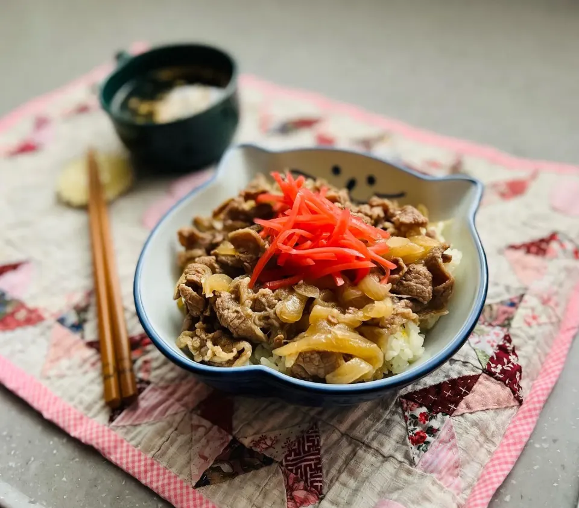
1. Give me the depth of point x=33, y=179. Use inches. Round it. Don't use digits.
Twenty-two inches.
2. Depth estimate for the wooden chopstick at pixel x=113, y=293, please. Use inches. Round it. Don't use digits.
Seventeen inches.
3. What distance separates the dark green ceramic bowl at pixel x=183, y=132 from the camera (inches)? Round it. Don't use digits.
Twenty inches.
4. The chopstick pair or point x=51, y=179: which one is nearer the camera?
The chopstick pair.
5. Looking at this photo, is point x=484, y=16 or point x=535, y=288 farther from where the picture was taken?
Point x=484, y=16.
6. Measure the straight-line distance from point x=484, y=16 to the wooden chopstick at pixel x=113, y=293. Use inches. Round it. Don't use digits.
Sixteen inches.
